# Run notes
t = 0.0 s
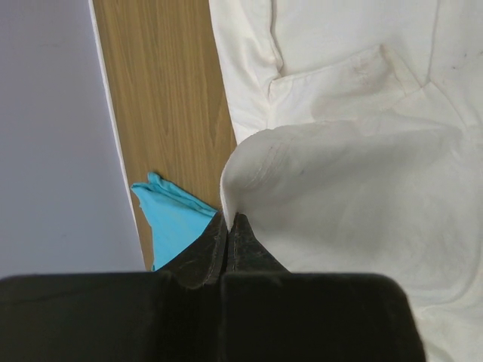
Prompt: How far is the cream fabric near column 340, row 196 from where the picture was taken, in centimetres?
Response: Approximately 22.1 centimeters

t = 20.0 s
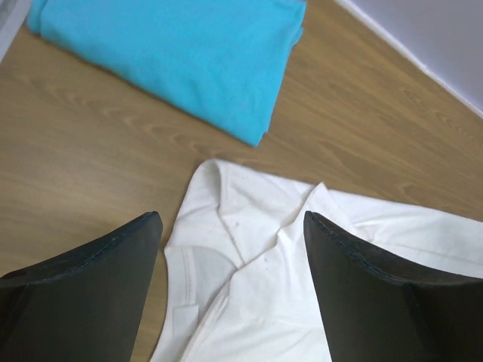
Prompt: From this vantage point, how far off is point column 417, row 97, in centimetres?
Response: Approximately 53.2 centimeters

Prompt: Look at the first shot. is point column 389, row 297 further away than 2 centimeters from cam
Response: Yes

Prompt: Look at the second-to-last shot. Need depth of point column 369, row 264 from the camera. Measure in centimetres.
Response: Approximately 24.9 centimeters

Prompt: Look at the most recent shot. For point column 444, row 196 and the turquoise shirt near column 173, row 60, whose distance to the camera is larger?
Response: Point column 444, row 196

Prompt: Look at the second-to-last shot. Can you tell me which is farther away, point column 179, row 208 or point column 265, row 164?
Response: Point column 179, row 208

